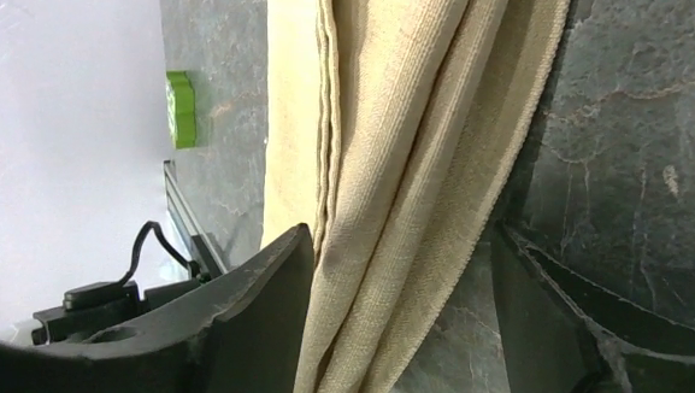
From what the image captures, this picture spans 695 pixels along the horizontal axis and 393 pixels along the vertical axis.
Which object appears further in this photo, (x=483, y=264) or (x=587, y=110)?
(x=483, y=264)

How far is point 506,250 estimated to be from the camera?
12.6 centimetres

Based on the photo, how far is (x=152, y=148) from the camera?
2.477 feet

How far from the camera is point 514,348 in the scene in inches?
4.60

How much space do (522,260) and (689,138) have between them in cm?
4.2

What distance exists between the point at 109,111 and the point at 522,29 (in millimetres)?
690

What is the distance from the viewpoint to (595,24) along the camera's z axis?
0.11 m

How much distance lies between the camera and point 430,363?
0.651 ft

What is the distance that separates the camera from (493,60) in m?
0.13

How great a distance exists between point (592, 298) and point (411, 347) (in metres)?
0.09

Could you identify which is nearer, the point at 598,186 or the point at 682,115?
the point at 682,115

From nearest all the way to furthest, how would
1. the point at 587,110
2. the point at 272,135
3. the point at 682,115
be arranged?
1. the point at 682,115
2. the point at 587,110
3. the point at 272,135

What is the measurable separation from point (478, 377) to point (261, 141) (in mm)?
223

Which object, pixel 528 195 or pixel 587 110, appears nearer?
pixel 587 110

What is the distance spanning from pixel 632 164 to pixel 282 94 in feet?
0.54

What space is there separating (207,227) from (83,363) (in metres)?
0.52

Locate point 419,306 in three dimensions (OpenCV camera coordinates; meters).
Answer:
(0.023, 0.034, 0.163)

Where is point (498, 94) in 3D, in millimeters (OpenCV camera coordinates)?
(39, -26, 130)

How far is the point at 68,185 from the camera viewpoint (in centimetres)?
72.7

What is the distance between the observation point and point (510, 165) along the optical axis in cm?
13.6

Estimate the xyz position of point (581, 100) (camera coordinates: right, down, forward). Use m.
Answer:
(0.055, -0.023, 0.117)

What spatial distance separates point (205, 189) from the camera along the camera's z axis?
538 millimetres

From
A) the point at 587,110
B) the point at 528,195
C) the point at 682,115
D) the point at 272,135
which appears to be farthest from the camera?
the point at 272,135
